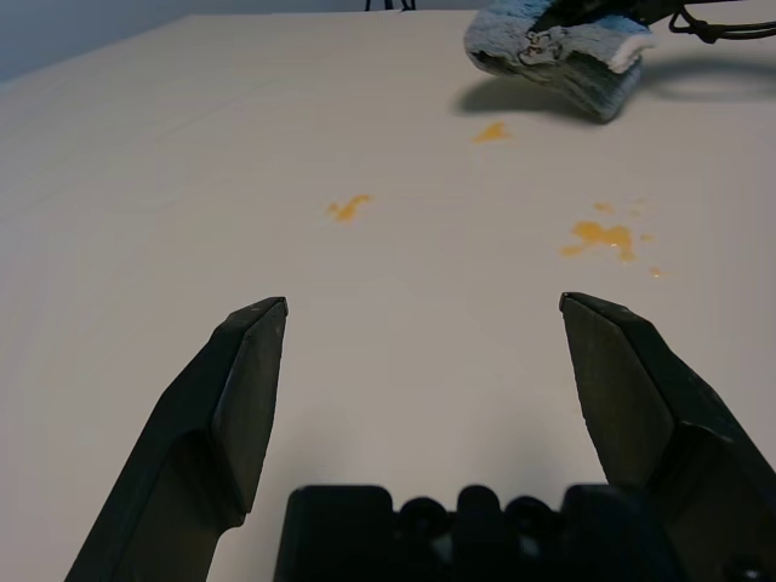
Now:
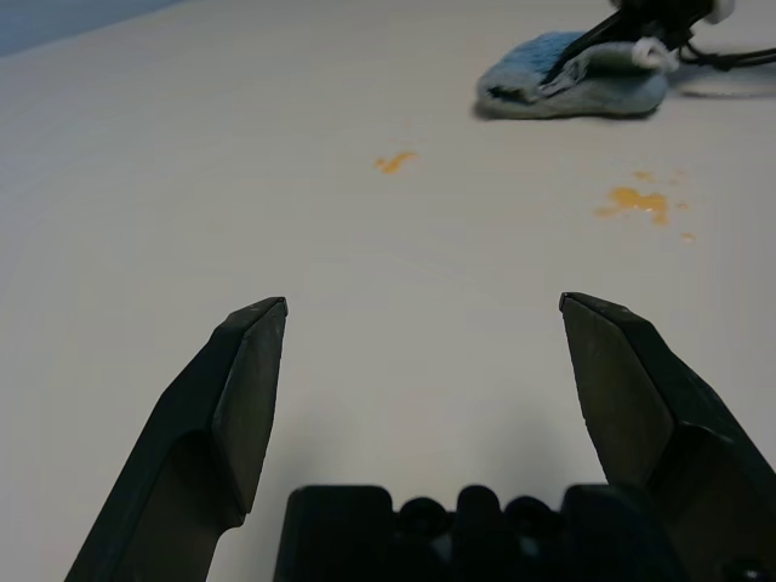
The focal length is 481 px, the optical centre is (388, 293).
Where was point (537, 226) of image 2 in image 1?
[502, 268]
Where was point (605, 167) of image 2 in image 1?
[566, 200]
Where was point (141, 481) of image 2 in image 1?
on the gripper
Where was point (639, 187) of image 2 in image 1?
[601, 220]
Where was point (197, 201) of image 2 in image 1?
[146, 262]
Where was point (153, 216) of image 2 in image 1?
[98, 281]
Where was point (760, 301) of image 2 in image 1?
[733, 337]
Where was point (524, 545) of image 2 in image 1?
on the gripper
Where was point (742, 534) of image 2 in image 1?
on the gripper
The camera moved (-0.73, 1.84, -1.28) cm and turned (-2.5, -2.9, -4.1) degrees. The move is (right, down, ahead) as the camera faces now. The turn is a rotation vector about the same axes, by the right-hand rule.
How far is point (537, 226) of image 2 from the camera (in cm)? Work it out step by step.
In image 1: (502, 268)
Lens distortion: small
With the camera's turn undone = (502, 268) rotated by (2.5, 2.9, 4.1) degrees = (531, 256)
Shift in y = 256 - 226 = 30 px
Pixels from centre = 256 - 293 = -37 px
Depth = (focal length * move down - pixels from centre * move ahead) / shift = (481 * 1.84 - (-37) * (-1.28)) / 30 = (885.04 - 47.36) / 30 = 837.68 / 30 = 27.9 cm
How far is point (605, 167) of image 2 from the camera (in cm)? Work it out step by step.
In image 1: (566, 200)
Lens distortion: small
With the camera's turn undone = (566, 200) rotated by (2.5, 2.9, 4.1) degrees = (603, 190)
Shift in y = 190 - 167 = 23 px
Pixels from centre = 190 - 293 = -103 px
Depth = (focal length * move down - pixels from centre * move ahead) / shift = (481 * 1.84 - (-103) * (-1.28)) / 23 = (885.04 - 131.84) / 23 = 753.2 / 23 = 32.7 cm
